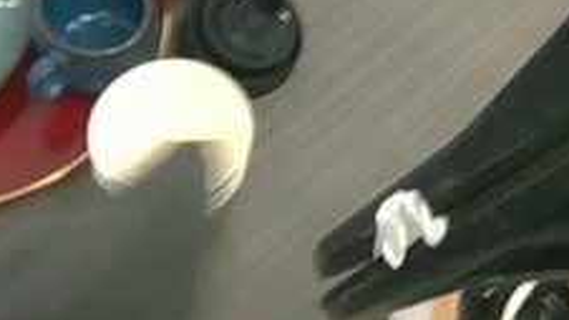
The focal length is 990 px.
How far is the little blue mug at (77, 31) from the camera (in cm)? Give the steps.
Physical size: about 8.5 cm
Opposite edges: (31, 31), (162, 31)
Size in pixels = 162 - 31 = 131 px
Depth = focal length * physical size / size in pixels = 990 * 8.5 / 131 = 64.2 cm
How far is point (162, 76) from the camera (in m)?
0.571
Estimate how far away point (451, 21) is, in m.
0.808
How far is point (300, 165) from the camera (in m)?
0.713
